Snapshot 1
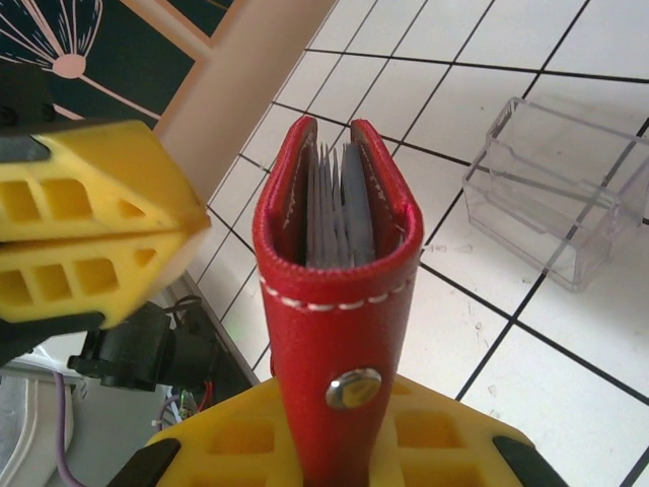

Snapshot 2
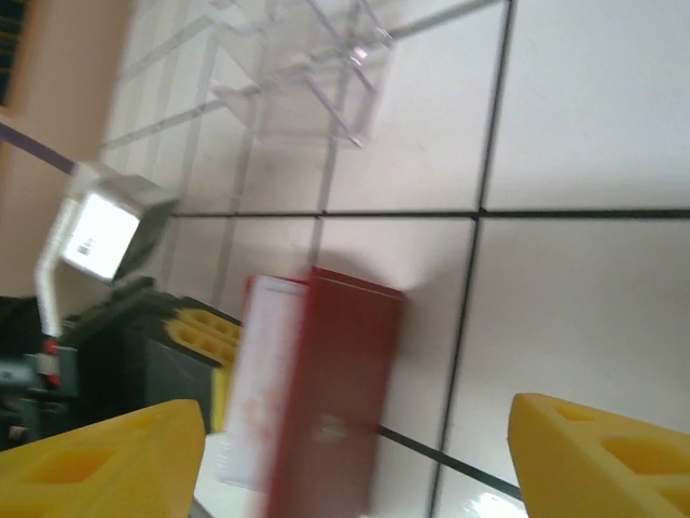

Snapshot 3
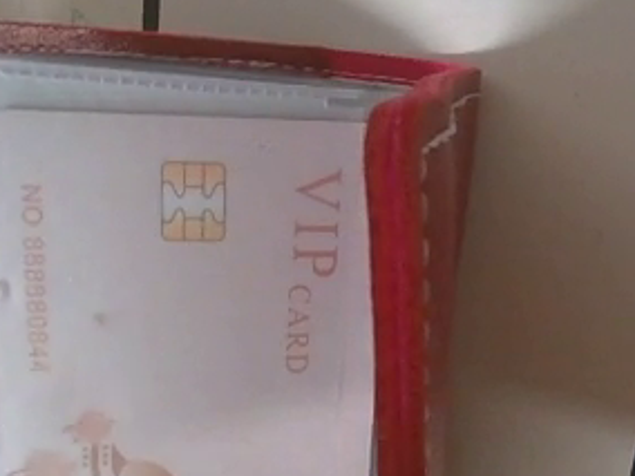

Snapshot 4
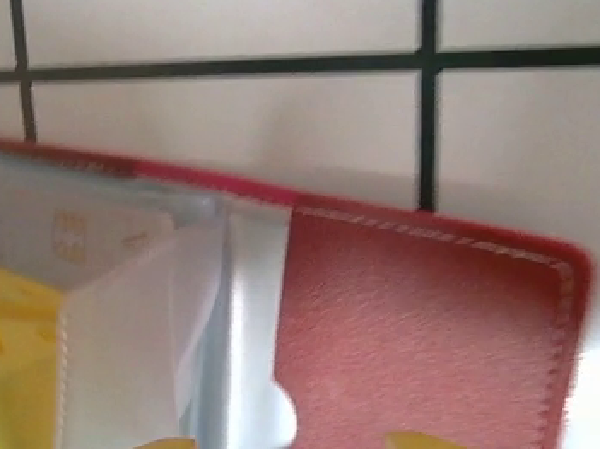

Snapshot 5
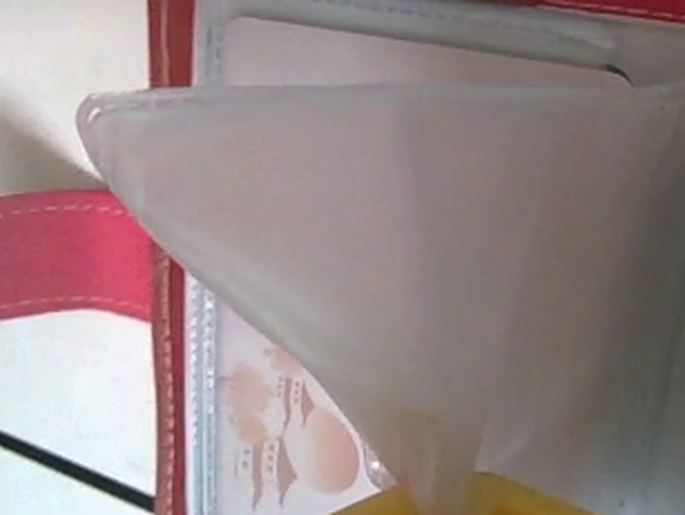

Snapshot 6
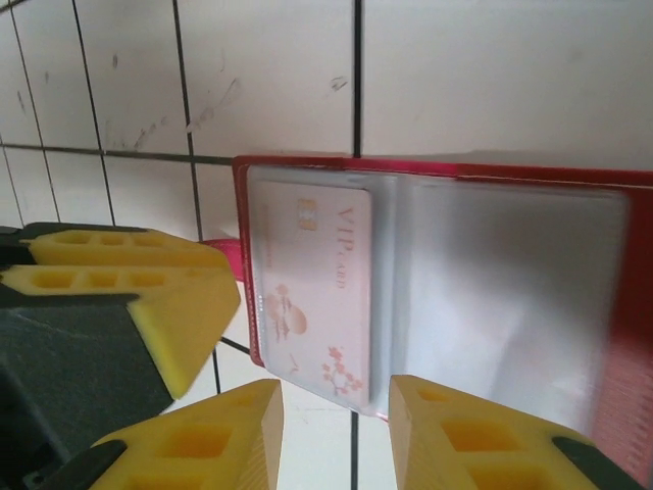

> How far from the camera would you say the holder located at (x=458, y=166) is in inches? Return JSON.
{"result_in": 4.8}
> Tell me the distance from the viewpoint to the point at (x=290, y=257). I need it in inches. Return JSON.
{"result_in": 6.4}
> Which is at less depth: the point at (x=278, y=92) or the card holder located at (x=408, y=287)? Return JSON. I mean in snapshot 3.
{"result": "card holder located at (x=408, y=287)"}
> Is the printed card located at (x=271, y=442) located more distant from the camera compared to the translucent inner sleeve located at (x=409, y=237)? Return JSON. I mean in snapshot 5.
{"result": true}
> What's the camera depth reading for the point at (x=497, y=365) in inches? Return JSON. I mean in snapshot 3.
{"result_in": 5.3}
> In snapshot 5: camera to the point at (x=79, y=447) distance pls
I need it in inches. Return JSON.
{"result_in": 6.7}
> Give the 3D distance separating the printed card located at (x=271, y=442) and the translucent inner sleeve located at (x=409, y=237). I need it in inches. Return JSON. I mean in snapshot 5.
{"result_in": 2.1}
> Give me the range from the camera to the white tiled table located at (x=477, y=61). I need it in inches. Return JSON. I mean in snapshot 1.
{"result_in": 15.9}
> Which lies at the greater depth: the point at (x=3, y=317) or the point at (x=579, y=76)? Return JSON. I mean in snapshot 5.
{"result": "point at (x=3, y=317)"}
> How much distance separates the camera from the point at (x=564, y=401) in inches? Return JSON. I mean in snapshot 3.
{"result_in": 5.1}
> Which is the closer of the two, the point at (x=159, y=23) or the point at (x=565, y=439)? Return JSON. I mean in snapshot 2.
{"result": "point at (x=565, y=439)"}
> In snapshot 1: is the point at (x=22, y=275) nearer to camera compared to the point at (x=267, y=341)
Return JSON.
{"result": true}
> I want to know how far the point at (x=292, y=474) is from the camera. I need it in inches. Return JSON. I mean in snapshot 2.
{"result_in": 5.4}
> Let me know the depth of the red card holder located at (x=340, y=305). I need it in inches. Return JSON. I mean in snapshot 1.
{"result_in": 1.6}
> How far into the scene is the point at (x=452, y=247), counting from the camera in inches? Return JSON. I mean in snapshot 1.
{"result_in": 13.5}
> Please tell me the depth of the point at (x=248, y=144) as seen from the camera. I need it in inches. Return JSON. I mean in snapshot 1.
{"result_in": 25.6}
